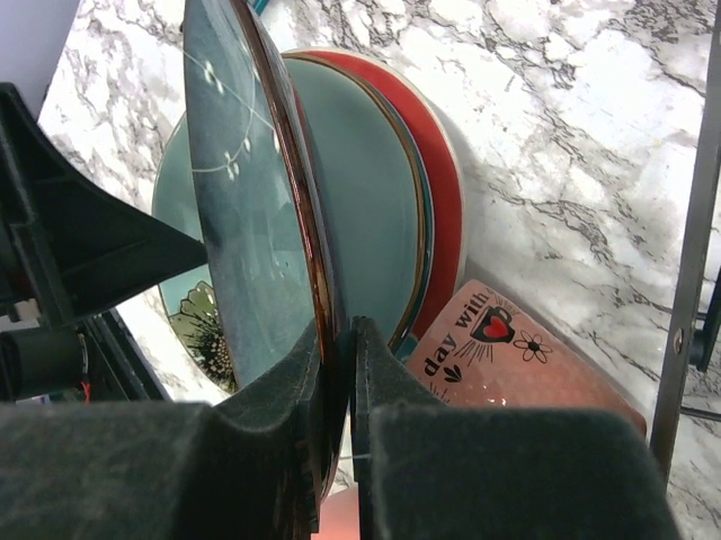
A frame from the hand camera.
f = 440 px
Need to know if the point at (x=439, y=251) is further from the camera than the point at (x=157, y=398). -> No.
Find the distance between the point at (x=439, y=251) and the point at (x=611, y=143). Use cm. Reply in plain English. -> Around 9.1 centimetres, point to point.
How far off is the point at (x=536, y=347) from whoever took this picture, in cm? Reply in plain English. -> About 17.0 centimetres.
Which is further off, the point at (x=611, y=143) or the point at (x=568, y=367)? Reply in plain English. -> The point at (x=611, y=143) is further away.
For my depth test, please say which of the point at (x=238, y=99) and the point at (x=312, y=408) is the farther object. Reply in plain English. -> Probably the point at (x=238, y=99).
